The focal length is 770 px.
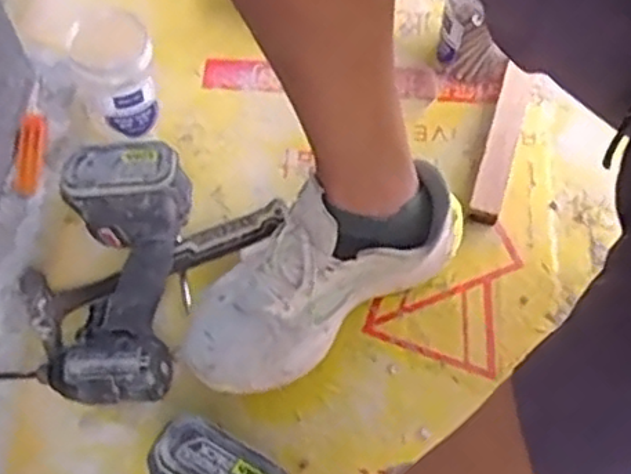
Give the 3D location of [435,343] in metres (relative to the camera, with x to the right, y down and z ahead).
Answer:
(0.114, 0.101, 0.722)

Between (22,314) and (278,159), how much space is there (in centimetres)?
29.8

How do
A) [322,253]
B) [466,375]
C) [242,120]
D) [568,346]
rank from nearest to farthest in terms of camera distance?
[568,346] → [322,253] → [466,375] → [242,120]

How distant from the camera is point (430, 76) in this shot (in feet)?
2.843

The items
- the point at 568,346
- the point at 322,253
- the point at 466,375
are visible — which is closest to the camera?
the point at 568,346

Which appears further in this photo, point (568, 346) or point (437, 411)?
point (437, 411)

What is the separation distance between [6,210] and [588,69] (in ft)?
1.878

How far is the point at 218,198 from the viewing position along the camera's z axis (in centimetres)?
79.1

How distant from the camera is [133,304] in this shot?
26.82 inches

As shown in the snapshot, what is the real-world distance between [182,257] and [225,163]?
13.3cm

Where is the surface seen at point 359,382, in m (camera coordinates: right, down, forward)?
(0.041, 0.134, 0.701)

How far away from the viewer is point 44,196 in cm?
79.1

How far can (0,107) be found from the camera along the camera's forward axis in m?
0.777

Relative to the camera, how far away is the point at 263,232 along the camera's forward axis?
743mm

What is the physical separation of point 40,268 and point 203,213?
0.550 ft

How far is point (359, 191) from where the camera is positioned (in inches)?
24.21

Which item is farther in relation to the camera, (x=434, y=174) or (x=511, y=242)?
(x=511, y=242)

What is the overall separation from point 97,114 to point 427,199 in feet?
1.192

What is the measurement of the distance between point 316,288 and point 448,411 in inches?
6.65

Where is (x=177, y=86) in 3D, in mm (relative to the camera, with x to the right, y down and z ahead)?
(-151, -163, 861)

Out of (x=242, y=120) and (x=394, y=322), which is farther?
(x=242, y=120)

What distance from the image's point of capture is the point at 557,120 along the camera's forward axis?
0.852m

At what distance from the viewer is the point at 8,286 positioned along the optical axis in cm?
74.2
